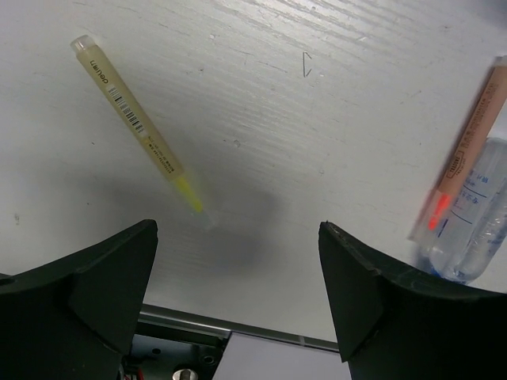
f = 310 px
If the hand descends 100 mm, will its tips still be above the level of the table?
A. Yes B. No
B.
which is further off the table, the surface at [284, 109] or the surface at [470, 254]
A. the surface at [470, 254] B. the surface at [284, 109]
A.
